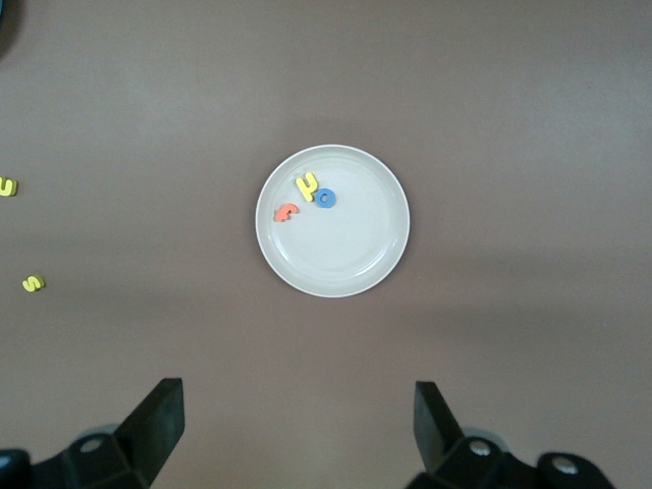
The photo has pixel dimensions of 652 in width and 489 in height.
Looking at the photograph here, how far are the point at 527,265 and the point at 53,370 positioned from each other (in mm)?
708

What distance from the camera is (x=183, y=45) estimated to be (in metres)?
0.495

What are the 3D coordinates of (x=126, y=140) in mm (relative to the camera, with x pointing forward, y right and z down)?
(521, -268, -141)

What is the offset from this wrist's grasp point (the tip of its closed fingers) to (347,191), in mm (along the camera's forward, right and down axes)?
(351, 36, -131)

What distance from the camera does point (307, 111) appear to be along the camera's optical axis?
1.653ft

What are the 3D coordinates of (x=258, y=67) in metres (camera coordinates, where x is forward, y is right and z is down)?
(0.496, -0.089, -0.225)

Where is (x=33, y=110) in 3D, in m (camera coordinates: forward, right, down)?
(0.519, -0.393, -0.180)

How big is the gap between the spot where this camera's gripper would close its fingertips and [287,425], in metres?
0.480

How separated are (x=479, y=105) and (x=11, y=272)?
0.687 meters

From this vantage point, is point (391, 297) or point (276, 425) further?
point (276, 425)

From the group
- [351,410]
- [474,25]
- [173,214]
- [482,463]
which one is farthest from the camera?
[351,410]

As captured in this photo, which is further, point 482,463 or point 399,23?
point 399,23

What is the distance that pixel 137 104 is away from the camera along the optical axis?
511mm

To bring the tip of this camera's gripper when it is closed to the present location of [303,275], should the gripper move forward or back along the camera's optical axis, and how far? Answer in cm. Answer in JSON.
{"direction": "forward", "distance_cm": 37.1}

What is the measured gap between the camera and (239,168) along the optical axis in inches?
20.55

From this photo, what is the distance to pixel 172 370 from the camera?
584mm

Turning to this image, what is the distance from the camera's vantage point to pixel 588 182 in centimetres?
50.4

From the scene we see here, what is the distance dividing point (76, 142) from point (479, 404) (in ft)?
2.197

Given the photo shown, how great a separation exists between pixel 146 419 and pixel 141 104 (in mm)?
496

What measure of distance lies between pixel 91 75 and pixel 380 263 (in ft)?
1.475

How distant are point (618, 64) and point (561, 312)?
32.0cm

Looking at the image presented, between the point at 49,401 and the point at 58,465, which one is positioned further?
the point at 49,401

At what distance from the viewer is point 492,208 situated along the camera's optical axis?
1.693 feet

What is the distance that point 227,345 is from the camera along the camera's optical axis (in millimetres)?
572

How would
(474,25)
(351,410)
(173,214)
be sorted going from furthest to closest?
(351,410)
(173,214)
(474,25)

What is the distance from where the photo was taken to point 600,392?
0.554 meters

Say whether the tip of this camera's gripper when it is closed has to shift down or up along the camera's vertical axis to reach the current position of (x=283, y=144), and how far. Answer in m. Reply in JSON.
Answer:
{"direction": "up", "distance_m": 0.192}
